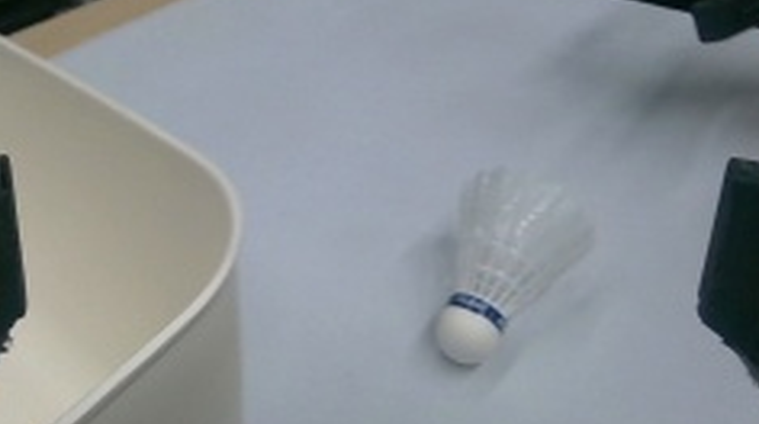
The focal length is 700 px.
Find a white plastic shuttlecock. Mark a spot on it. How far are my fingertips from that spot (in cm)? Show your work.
Where the fingertips would meet: at (359, 181), depth ≈ 11.4 cm
White plastic shuttlecock: at (522, 229), depth ≈ 29.8 cm
Ahead = object depth - fingertip depth = 29.8 - 11.4 = 18.4 cm
Right of the fingertips ≈ 8.6 cm
Down from the fingertips ≈ 3.3 cm
Total distance = sqrt(ahead^2 + right^2 + down^2) = sqrt(18.4^2 + 8.6^2 + 3.3^2) = 20.6 cm
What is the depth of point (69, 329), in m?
0.284
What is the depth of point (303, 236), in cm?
36.5
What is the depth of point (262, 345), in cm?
30.8
